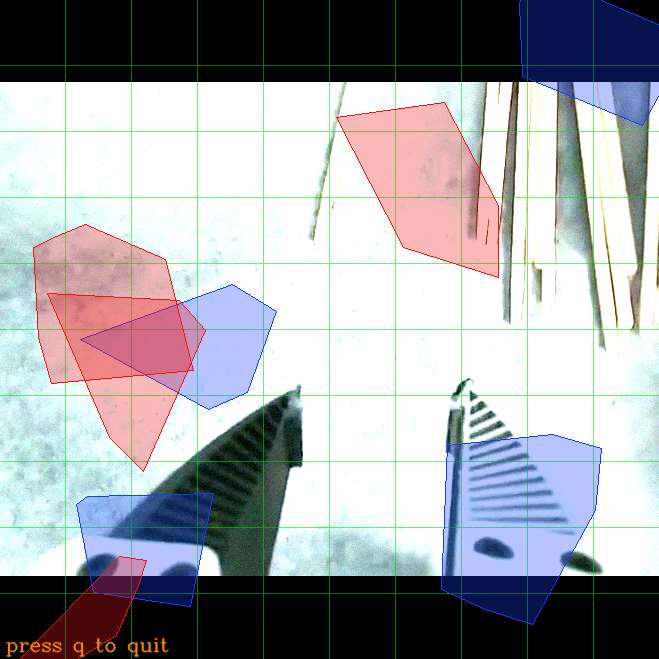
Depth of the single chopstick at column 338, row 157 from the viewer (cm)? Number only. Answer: 23.9
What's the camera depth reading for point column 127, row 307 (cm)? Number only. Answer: 26.9
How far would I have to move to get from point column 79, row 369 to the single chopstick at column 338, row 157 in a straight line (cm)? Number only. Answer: 18.7
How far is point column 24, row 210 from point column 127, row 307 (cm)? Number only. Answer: 7.8
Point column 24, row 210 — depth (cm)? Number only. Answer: 26.9
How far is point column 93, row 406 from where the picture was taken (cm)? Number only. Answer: 28.2
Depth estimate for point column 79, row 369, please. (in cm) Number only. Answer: 28.0
